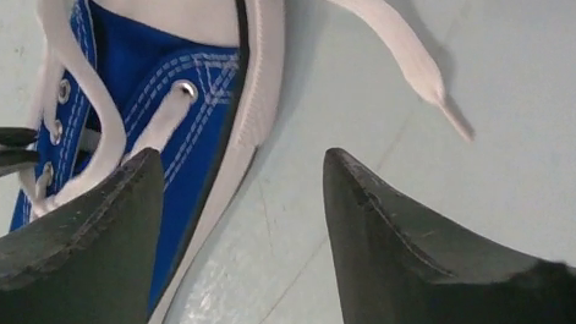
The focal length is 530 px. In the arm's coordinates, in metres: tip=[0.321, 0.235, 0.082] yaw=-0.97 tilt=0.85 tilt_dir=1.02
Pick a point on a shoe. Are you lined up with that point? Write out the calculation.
Shoe: pixel (160, 69)
Spot straight below the gripper: (316, 116)
Offset right in the picture ≈ -0.044 m
Offset up in the picture ≈ 0.022 m
Picture right, in the arm's axes = (cos(yaw), sin(yaw)) = (cos(-0.97), sin(-0.97)) = (0.565, -0.825)
Picture up, in the arm's axes = (-sin(yaw), cos(yaw)) = (0.825, 0.565)
Move = offset right × picture right + offset up × picture up = -0.044 × (0.565, -0.825) + 0.022 × (0.825, 0.565) = (-0.007, 0.049) m
Target = tip + move = (0.321, 0.235) + (-0.007, 0.049) = (0.314, 0.284) m
Length of the move = √((-0.007)² + 0.049²) = 0.049 m
Lined up (within 0.02 m)? 0.049 ≥ 0.02, so no
